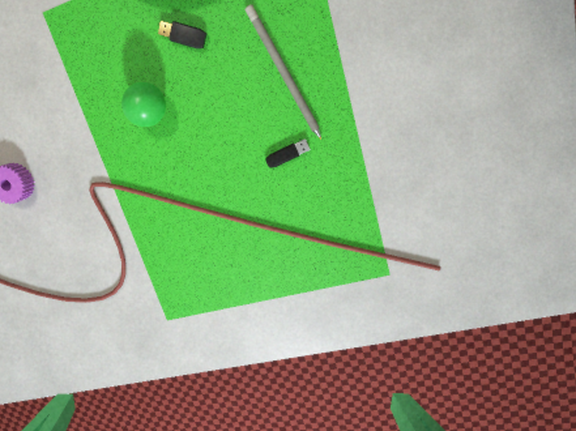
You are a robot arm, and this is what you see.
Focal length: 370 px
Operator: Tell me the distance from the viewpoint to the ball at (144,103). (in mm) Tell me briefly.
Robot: It's about 329 millimetres away.
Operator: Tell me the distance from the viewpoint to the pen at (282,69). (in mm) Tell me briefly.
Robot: It's about 354 millimetres away.
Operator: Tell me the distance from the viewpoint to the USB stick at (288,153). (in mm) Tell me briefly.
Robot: It's about 379 millimetres away.
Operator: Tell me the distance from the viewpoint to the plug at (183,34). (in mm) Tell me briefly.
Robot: It's about 341 millimetres away.
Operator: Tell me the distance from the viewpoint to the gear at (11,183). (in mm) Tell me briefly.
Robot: It's about 373 millimetres away.
